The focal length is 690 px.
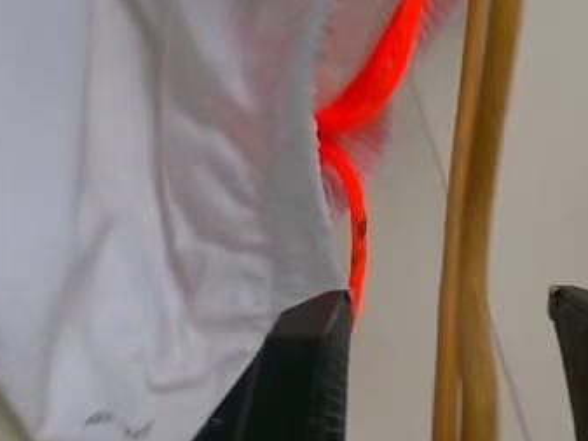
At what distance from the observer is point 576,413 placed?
85 mm

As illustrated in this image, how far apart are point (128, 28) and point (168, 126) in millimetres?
42

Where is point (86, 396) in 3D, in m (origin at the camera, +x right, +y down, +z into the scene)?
(-0.054, 0.046, 0.186)

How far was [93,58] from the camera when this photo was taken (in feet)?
0.743

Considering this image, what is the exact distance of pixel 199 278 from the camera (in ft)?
0.655

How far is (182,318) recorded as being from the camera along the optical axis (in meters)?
0.195

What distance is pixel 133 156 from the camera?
20.8 centimetres

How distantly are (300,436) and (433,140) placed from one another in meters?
0.299

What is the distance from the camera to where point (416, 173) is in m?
0.327

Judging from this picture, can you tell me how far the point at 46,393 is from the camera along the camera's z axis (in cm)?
18.1

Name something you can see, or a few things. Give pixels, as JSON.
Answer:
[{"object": "thin yellowish-gold wire hanger", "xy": [471, 267]}]

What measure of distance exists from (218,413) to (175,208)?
141 millimetres

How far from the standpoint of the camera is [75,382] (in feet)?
0.611

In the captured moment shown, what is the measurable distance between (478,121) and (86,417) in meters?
0.142

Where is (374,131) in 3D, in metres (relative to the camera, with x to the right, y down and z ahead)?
(0.037, -0.040, 0.314)
